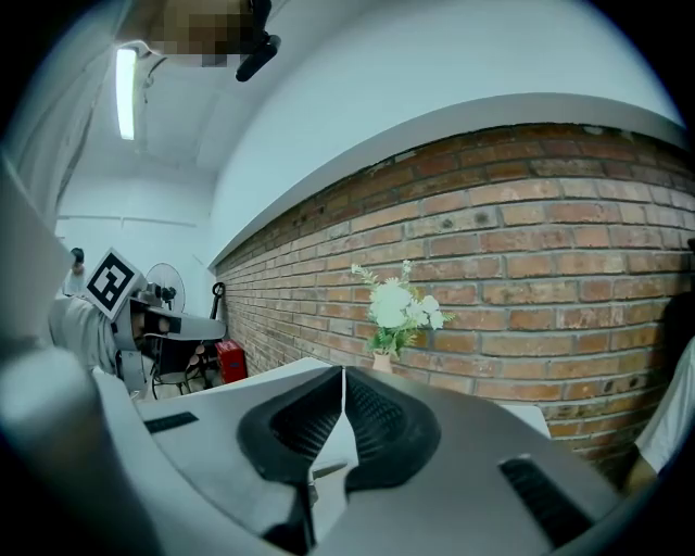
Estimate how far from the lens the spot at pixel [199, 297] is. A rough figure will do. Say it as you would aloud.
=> one hundred eighty-seven centimetres
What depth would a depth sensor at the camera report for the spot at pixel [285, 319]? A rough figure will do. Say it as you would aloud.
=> seventy-nine centimetres
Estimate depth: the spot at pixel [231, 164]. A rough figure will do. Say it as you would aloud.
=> one hundred thirty-seven centimetres
